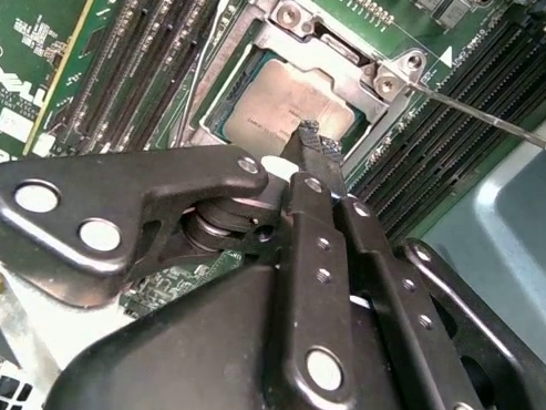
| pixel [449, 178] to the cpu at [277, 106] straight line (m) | 0.086 |
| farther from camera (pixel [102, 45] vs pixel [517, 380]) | pixel [102, 45] |
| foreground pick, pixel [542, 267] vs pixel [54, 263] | pixel [54, 263] |
